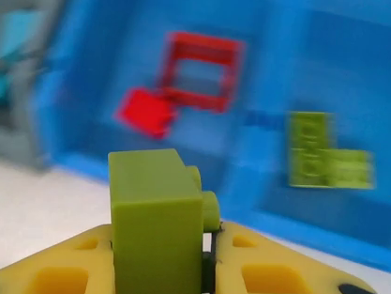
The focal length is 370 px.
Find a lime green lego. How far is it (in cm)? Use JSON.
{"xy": [156, 241], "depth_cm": 7.6}
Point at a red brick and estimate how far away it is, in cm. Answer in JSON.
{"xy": [147, 111], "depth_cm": 31.8}
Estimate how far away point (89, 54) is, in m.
0.294
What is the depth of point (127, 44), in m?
0.372
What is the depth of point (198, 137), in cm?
34.1
